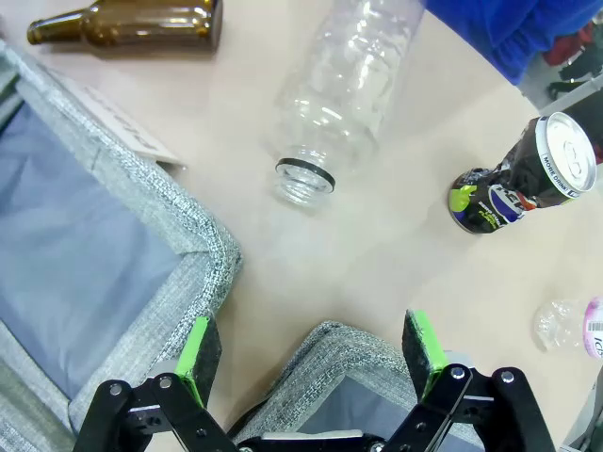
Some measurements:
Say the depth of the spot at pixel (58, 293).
About 219 millimetres.
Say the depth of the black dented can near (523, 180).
About 187 millimetres.
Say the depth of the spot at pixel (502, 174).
About 211 millimetres.
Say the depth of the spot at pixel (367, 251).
About 265 millimetres.
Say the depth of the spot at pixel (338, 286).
About 258 millimetres.
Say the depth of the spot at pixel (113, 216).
About 234 millimetres.
